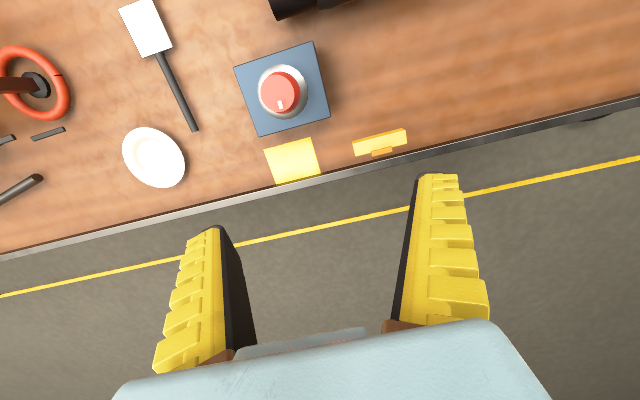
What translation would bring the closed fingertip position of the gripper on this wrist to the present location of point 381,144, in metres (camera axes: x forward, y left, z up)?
(0.276, -0.105, 0.107)

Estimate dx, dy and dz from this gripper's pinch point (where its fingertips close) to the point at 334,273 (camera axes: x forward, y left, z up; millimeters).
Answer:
(1634, -106, -524)

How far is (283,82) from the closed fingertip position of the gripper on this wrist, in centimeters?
29.4

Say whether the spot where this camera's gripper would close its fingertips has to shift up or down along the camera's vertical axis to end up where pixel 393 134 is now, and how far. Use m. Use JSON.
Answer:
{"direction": "up", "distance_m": 0.122}

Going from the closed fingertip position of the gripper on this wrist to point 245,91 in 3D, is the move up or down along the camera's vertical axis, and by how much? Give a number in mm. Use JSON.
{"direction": "up", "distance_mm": 199}

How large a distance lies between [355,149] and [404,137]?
84 mm

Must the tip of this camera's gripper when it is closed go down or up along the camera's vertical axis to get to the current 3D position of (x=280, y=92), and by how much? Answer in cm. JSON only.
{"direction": "up", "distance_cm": 17.4}

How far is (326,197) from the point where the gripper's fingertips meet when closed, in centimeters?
137.9

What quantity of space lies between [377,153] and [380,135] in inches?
1.23

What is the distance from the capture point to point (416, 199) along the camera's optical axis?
0.353ft

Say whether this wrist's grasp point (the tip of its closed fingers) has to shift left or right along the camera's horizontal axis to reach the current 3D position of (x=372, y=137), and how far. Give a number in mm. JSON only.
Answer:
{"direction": "right", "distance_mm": 90}

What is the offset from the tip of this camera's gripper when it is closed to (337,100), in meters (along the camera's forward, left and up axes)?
(0.352, -0.035, 0.214)

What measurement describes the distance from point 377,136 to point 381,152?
0.028 metres

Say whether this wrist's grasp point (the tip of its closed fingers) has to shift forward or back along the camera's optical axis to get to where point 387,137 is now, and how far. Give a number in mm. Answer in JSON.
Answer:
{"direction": "forward", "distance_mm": 270}

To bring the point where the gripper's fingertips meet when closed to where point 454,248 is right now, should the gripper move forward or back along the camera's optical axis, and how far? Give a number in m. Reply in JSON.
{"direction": "back", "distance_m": 0.066}

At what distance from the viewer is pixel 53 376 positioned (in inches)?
97.85

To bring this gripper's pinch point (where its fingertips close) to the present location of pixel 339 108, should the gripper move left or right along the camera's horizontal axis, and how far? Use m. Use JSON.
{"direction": "right", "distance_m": 0.040}

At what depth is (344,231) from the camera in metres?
1.619

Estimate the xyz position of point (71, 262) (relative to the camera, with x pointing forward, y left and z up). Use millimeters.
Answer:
(1825, 1865, -469)

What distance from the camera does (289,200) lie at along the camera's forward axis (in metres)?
1.537
